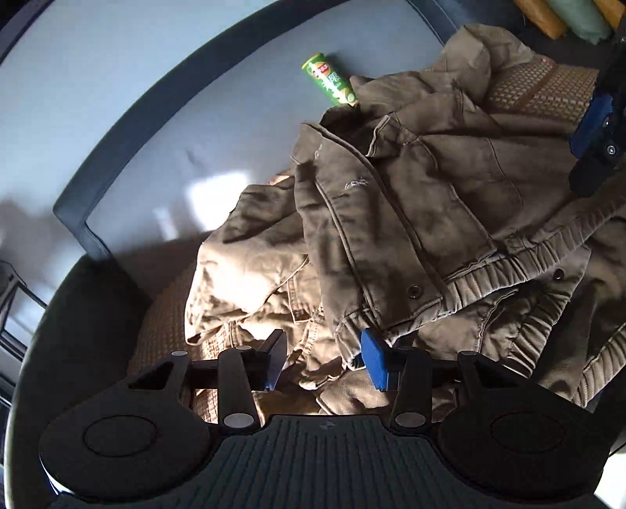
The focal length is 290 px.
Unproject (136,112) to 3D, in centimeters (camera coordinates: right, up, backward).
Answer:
(-49.3, 39.7, -57.6)

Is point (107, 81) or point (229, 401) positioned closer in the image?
point (229, 401)

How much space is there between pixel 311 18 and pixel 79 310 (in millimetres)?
991

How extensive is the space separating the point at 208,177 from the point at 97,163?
0.338m

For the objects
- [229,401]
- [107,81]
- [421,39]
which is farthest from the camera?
[421,39]

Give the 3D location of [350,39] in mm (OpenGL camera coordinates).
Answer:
(81, 658, -675)

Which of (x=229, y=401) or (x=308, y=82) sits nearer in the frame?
(x=229, y=401)

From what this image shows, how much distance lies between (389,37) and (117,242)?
39.76 inches

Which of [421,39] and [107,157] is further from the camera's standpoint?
[421,39]

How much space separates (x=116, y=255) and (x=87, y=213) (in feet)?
0.503

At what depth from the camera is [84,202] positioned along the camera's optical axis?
0.589 meters

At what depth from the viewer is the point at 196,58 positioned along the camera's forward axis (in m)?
0.580

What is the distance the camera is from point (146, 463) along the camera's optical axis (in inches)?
1.52

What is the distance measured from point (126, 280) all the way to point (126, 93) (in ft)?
1.737

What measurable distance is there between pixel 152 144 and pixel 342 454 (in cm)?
79.9

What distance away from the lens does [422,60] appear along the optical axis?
29.60 inches

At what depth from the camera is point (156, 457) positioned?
0.135 ft

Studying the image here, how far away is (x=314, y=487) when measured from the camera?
1.60 inches

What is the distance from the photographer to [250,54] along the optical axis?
24.39 inches

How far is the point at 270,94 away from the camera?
671 mm

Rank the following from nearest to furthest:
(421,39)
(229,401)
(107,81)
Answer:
(229,401) < (107,81) < (421,39)

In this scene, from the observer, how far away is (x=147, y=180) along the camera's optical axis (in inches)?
25.17

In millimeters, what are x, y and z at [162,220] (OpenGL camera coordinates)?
(-421, 111, -681)
